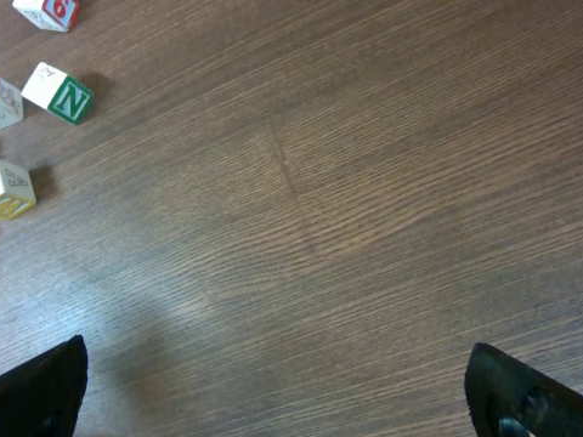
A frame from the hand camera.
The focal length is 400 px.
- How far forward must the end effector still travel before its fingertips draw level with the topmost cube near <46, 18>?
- 28.6 cm
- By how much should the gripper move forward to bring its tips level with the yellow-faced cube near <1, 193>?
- 18.4 cm
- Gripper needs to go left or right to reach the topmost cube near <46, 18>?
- left
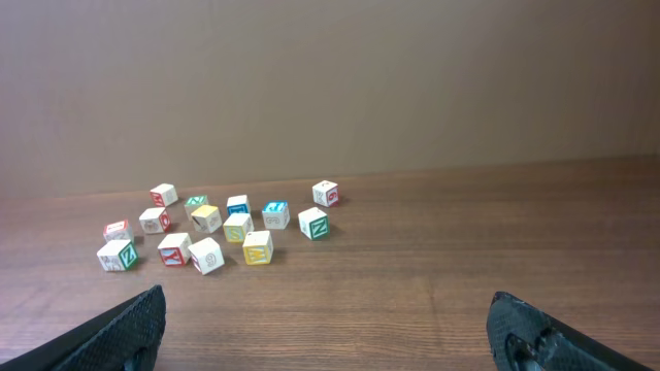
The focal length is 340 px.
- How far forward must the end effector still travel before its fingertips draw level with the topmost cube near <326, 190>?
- 40.3 cm
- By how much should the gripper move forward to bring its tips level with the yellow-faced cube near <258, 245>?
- 26.8 cm
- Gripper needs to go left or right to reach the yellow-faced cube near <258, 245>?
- left
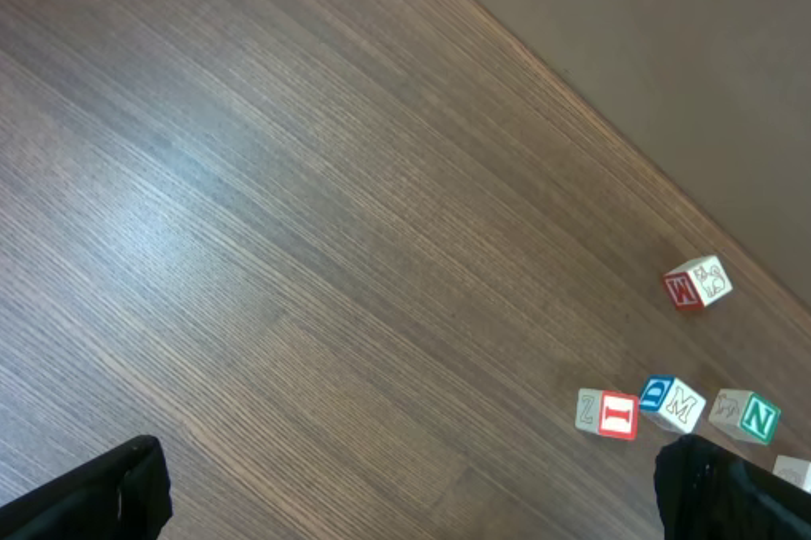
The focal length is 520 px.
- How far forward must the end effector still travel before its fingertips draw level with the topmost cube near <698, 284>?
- 27.5 cm
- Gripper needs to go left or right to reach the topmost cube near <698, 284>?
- right
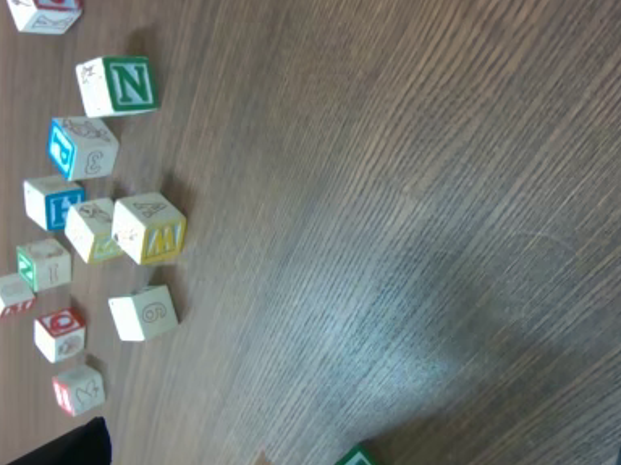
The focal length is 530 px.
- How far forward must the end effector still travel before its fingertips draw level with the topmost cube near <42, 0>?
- 27.9 cm
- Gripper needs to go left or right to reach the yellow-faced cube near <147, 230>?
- left
